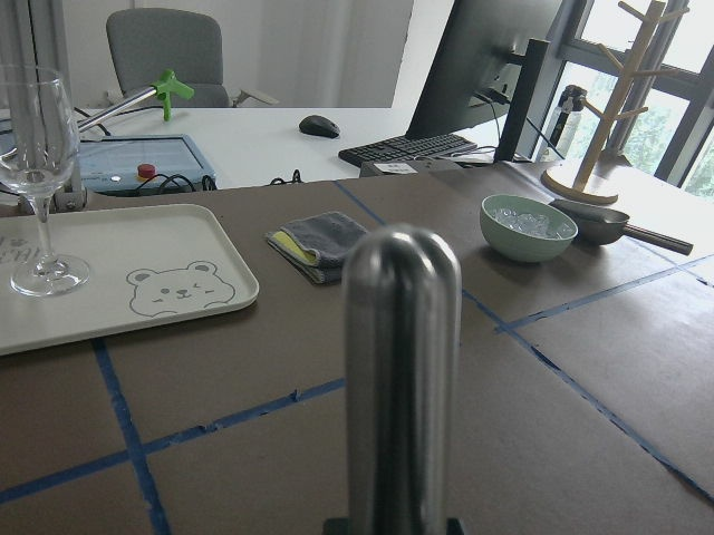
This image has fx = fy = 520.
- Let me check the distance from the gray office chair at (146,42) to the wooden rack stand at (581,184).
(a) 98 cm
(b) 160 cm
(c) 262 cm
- b
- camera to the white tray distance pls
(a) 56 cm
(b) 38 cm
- a
